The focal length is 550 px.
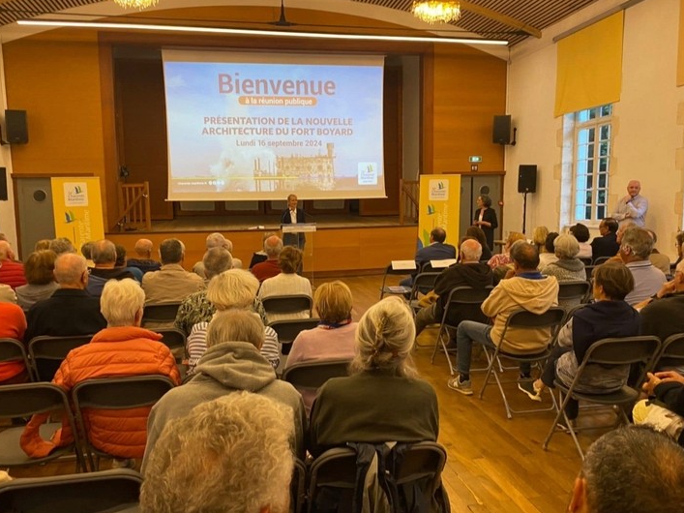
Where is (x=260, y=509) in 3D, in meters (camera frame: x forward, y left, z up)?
(0.90, 0.13, -0.42)

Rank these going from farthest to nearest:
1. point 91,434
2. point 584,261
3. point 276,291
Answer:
point 584,261
point 276,291
point 91,434

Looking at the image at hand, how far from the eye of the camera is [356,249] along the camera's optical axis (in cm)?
1053

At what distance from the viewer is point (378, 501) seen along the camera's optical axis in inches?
71.3

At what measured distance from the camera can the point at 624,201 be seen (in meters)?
7.67

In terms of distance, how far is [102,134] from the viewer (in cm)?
1016

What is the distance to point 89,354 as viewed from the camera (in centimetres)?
242

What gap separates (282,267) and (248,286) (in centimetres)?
145

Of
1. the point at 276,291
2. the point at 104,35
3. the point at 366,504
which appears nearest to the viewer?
the point at 366,504

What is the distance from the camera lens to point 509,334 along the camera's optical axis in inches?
154

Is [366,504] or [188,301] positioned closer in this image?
[366,504]

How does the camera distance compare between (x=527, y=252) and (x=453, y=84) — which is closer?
(x=527, y=252)

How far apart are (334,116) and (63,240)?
21.3 ft

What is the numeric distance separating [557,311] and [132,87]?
12619 millimetres

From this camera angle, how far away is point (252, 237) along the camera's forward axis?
33.5 feet

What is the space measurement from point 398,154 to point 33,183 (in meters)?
8.49

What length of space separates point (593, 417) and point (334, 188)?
7.57 meters

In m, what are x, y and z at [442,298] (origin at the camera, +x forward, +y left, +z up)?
(4.79, -0.88, -0.37)

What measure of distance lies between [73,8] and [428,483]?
34.3 feet

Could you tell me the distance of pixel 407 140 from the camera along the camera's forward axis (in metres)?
13.9

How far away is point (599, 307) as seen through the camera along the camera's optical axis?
10.3ft

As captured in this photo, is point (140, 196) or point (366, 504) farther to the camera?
point (140, 196)

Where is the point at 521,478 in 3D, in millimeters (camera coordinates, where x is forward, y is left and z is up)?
(3011, -993, -1225)
